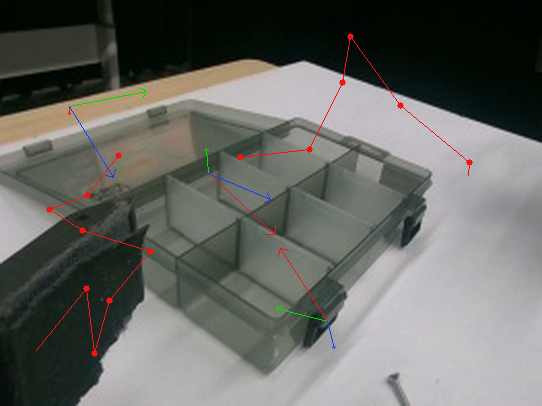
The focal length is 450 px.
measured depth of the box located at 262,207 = 0.28 meters
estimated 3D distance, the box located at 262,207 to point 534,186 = 0.30 meters
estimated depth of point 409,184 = 0.34 meters
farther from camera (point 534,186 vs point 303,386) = point 534,186
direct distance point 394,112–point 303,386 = 0.39 meters
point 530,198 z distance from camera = 0.39 meters
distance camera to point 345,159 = 0.35 meters
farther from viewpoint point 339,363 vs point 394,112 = point 394,112
